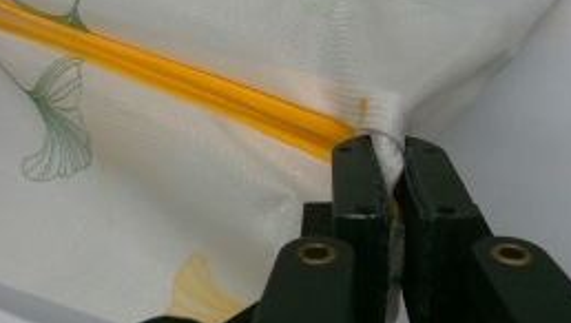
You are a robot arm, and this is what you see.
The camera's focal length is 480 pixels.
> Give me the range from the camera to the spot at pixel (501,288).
6.0 centimetres.
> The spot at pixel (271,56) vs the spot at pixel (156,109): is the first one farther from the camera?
No.
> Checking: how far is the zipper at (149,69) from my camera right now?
17.5 centimetres.
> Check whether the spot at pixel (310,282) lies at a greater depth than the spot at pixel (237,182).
No.
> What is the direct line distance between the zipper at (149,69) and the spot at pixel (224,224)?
6.1 centimetres.
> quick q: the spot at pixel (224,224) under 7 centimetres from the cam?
No.
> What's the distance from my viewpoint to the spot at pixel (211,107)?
16.1 centimetres.
